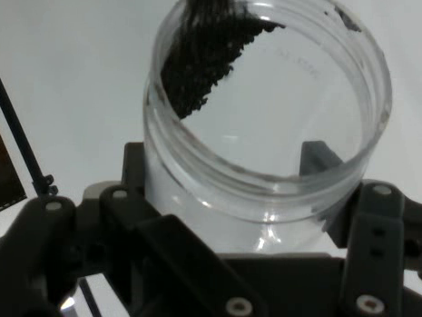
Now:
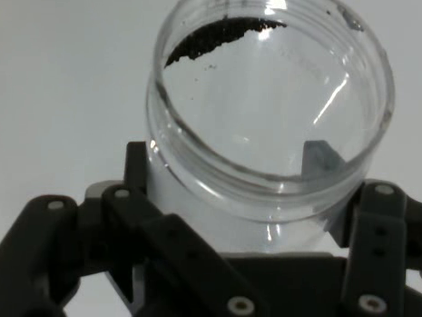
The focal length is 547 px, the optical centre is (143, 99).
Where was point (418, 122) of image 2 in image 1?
out of view
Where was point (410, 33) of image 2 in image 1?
out of view
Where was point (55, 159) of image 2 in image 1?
hidden
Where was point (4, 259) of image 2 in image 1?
on the gripper
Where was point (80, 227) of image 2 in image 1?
on the gripper
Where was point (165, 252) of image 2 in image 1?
on the gripper
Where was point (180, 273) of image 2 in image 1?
on the gripper
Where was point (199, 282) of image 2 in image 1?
on the gripper
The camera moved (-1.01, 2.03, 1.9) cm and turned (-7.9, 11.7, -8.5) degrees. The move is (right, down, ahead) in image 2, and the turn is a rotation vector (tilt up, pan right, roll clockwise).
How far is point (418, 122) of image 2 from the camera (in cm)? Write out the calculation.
Same point in image 1: out of view, so can't triangulate
Estimated depth ≈ 100.3 cm
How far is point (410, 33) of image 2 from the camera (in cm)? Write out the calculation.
Same point in image 1: out of view, so can't triangulate
Estimated depth ≈ 97.8 cm
